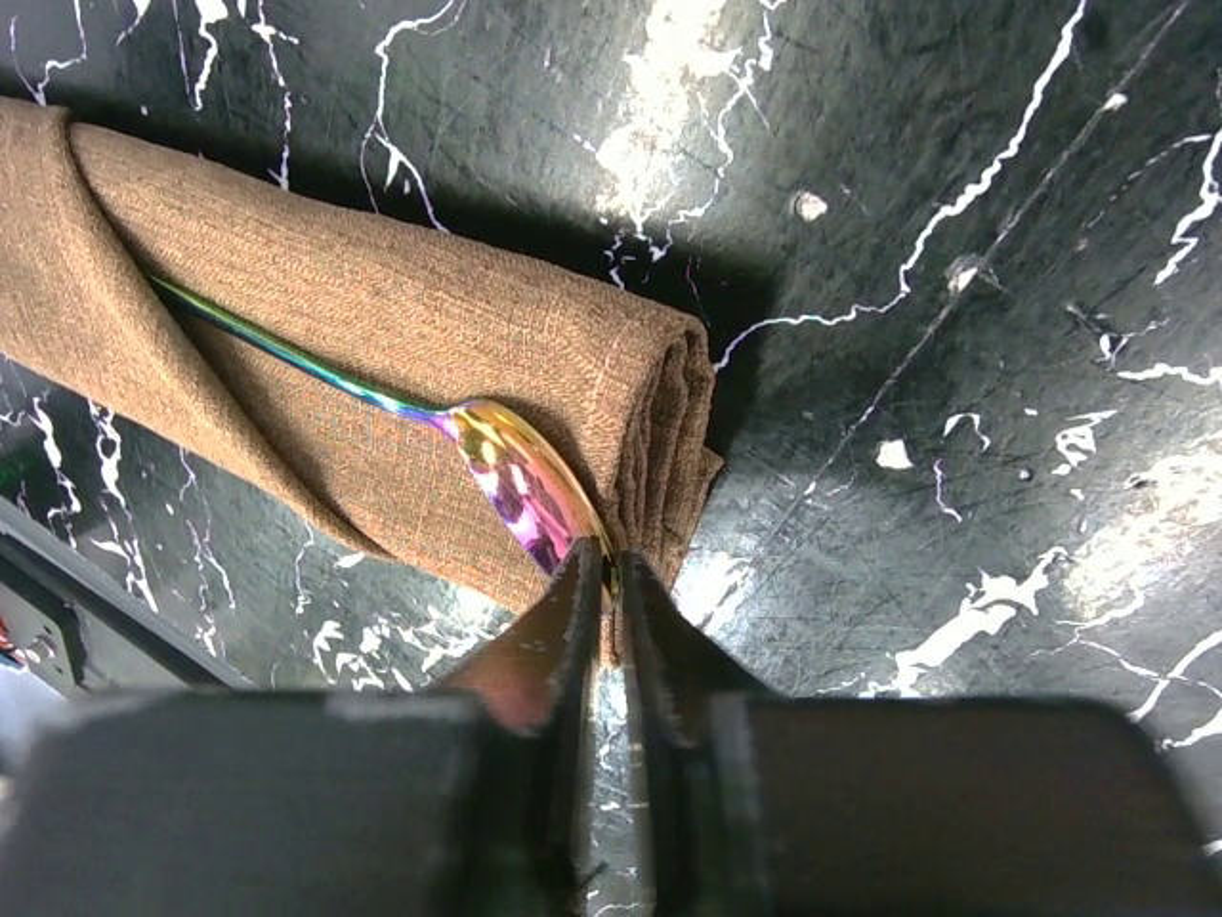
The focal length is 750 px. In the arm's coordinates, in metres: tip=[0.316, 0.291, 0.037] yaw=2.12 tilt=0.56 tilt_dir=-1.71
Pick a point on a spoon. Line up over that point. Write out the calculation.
Spoon: pixel (537, 495)
Spot straight below the gripper: (609, 564)
Error right in the picture ≈ -0.011 m
Error up in the picture ≈ 0.016 m
Picture right, in the arm's axes = (cos(yaw), sin(yaw)) = (cos(2.12), sin(2.12)) = (-0.522, 0.853)
Picture up, in the arm's axes = (-sin(yaw), cos(yaw)) = (-0.853, -0.522)
Move = error right × picture right + error up × picture up = -0.011 × (-0.522, 0.853) + 0.016 × (-0.853, -0.522) = (-0.008, -0.018) m
New position = tip + move = (0.316, 0.291) + (-0.008, -0.018) = (0.308, 0.273) m
Distance to move = √((-0.008)² + (-0.018)²) = 0.01970 m
Already lined up (within 0.02 m)? 0.01970 < 0.02, so yes
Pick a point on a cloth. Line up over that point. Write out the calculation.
Cloth: pixel (434, 316)
Spot straight below the gripper: (609, 564)
Error right in the picture ≈ -0.036 m
Error up in the picture ≈ 0.046 m
Picture right, in the arm's axes = (cos(yaw), sin(yaw)) = (cos(2.12), sin(2.12)) = (-0.522, 0.853)
Picture up, in the arm's axes = (-sin(yaw), cos(yaw)) = (-0.853, -0.522)
Move = error right × picture right + error up × picture up = -0.036 × (-0.522, 0.853) + 0.046 × (-0.853, -0.522) = (-0.020, -0.055) m
New position = tip + move = (0.316, 0.291) + (-0.020, -0.055) = (0.296, 0.236) m
Distance to move = √((-0.020)² + (-0.055)²) = 0.059 m
Already lined up (within 0.02 m)? 0.059 ≥ 0.02, so no
